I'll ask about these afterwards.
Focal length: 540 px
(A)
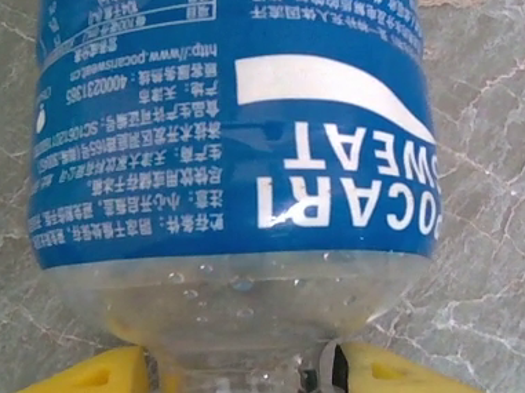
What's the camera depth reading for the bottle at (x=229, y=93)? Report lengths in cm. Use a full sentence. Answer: From where the picture was taken, the bottle at (x=229, y=93) is about 6.5 centimetres away.
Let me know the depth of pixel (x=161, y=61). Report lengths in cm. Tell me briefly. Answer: Looking through the camera, pixel (x=161, y=61) is about 6.7 centimetres away.
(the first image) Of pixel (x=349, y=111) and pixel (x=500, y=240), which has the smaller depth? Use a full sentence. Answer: Comparing pixel (x=349, y=111) and pixel (x=500, y=240), the smaller distance from the camera belongs to pixel (x=349, y=111).
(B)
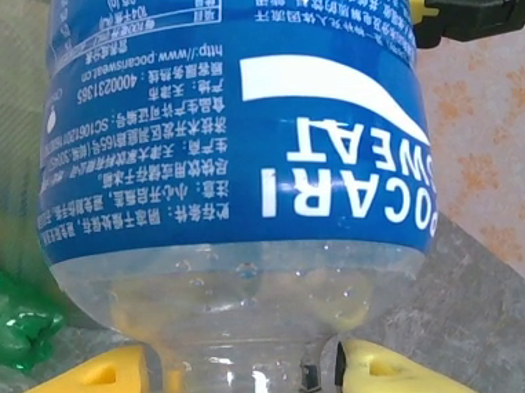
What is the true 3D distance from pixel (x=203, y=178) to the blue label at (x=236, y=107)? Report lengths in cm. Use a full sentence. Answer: In the real scene, pixel (x=203, y=178) and the blue label at (x=236, y=107) are separated by 0.9 centimetres, point to point.
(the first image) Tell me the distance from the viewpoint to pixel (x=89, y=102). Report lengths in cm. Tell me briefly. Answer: The depth of pixel (x=89, y=102) is 7.0 centimetres.
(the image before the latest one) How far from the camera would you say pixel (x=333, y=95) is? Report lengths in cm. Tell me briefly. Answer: Looking through the camera, pixel (x=333, y=95) is about 6.9 centimetres away.
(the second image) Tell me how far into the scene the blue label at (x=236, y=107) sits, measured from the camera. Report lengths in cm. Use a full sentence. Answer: From where the picture was taken, the blue label at (x=236, y=107) is about 6.4 centimetres away.
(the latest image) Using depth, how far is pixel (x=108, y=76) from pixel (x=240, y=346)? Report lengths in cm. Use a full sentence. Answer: Measured in 3D, the distance from pixel (x=108, y=76) to pixel (x=240, y=346) is 3.9 centimetres.
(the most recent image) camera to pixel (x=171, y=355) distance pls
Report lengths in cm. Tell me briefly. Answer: The depth of pixel (x=171, y=355) is 7.4 centimetres.
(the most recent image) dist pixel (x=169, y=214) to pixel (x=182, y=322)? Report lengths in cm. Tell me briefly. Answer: The distance separating pixel (x=169, y=214) and pixel (x=182, y=322) is roughly 1.5 centimetres.
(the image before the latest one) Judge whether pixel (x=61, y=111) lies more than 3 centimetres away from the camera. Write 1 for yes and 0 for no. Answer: 1
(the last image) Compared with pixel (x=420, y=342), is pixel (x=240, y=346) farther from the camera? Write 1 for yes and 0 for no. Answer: 0
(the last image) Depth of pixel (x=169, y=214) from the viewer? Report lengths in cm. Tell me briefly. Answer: The distance between the lens and pixel (x=169, y=214) is 6.3 centimetres.
